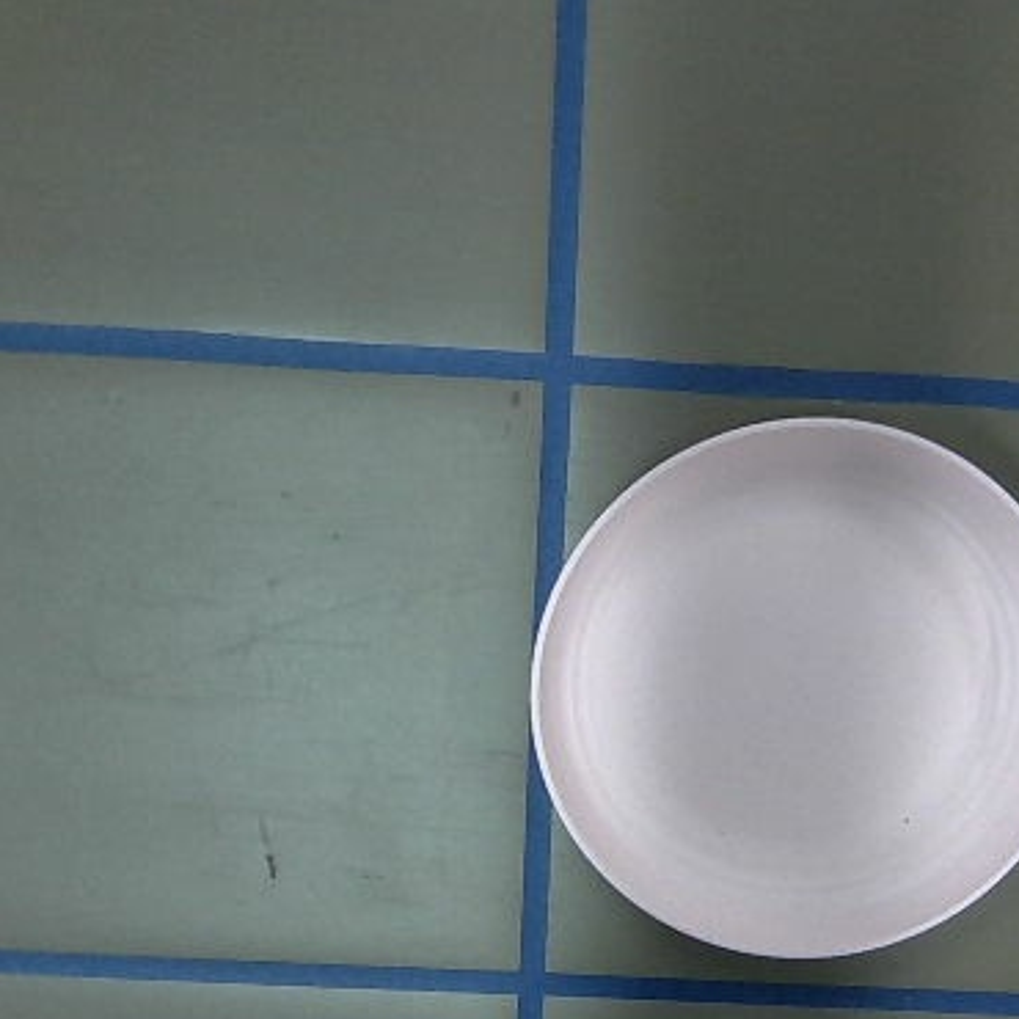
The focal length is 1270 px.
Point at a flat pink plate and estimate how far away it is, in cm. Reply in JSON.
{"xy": [808, 681], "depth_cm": 47.6}
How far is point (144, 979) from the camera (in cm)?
50.1
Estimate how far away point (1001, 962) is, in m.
0.51
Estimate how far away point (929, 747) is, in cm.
48.3
